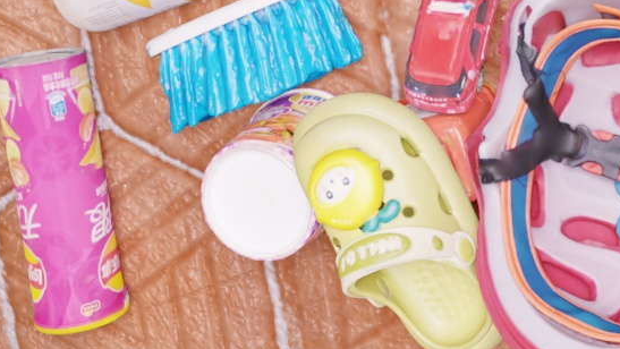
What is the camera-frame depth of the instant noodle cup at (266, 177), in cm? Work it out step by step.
Edge pixels: (277, 96), (276, 260)
Physical span across the line of sight: about 11.5 cm
Apparent span = sqrt((277 - 276)^2 + (260 - 96)^2) = 164 px
Focal length: about 1040 px
Depth = focal length * physical span / apparent span = 1040 * 11.5 / 164 = 72.9 cm
